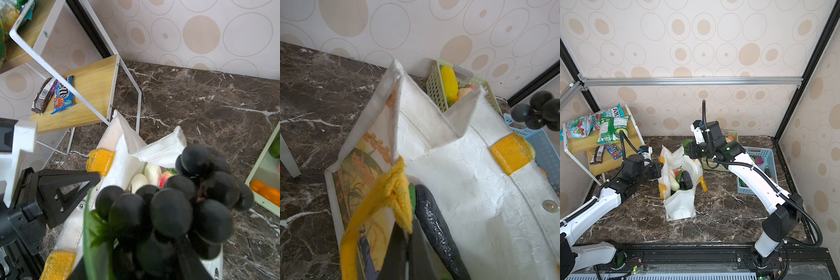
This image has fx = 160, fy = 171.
the yellow handle seen at [391, 194] less than 50mm from the end effector fingertips
Reply YES or NO.
YES
